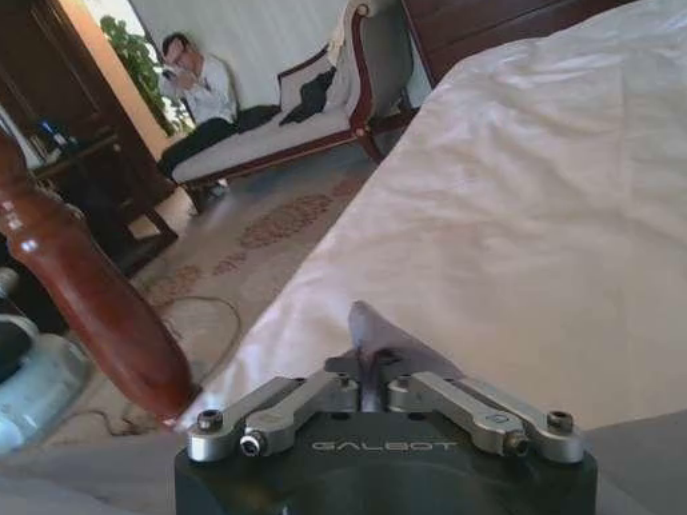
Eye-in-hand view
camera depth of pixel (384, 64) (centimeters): 294
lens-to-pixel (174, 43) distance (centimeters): 373
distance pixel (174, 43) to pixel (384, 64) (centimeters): 173
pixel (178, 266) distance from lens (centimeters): 310
